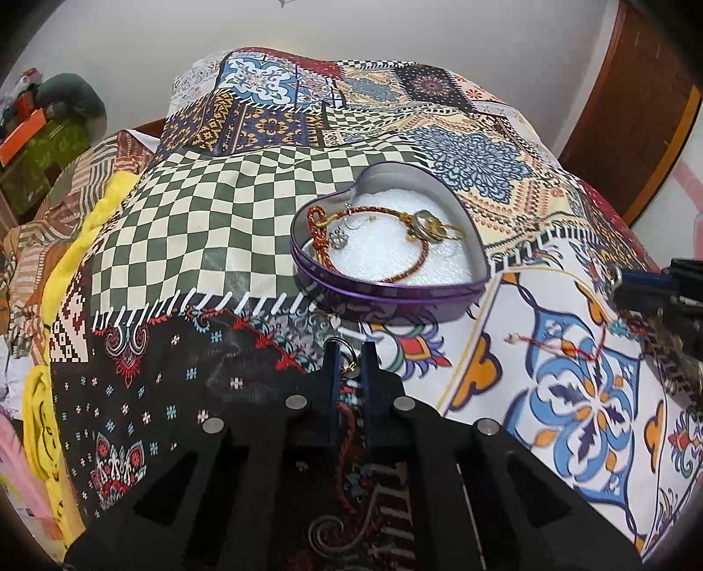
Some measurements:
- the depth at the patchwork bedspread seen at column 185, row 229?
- 14.4 centimeters
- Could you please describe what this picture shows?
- A black gripper is over a bed with a colourful patterned cover, near a heart-shaped tin holding jewellery on white padding, with another dark gripper partly visible at the right.
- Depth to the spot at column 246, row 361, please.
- 11.4 centimeters
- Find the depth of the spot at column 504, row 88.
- 111.4 centimeters
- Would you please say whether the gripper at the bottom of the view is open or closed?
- It looks nearly closed, with a ring at its fingertips.
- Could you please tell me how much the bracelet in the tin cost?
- I can't tell what the bracelet cost from a photo.
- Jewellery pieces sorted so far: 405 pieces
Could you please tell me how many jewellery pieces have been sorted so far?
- 405 pieces
